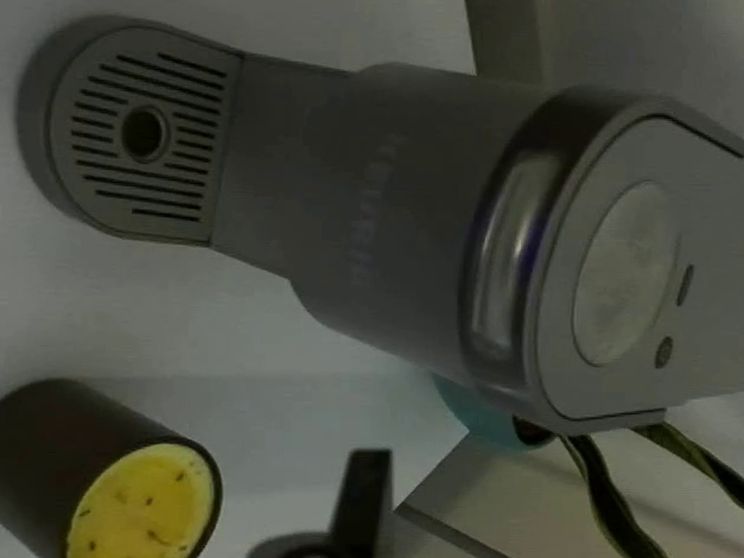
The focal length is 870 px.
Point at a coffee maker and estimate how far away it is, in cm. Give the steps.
Pixel: (414, 204)
Opposite edges: (384, 351), (426, 68)
Size in pixels = √((426 − 384)² + (351 − 68)²) = 286 px
Actual size ≈ 11.2 cm
Depth = focal length × actual size ÷ size in pixels = 870 × 11.2 ÷ 286 = 34.1 cm
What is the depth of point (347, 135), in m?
0.34
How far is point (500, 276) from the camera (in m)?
0.29
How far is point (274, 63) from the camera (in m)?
0.47
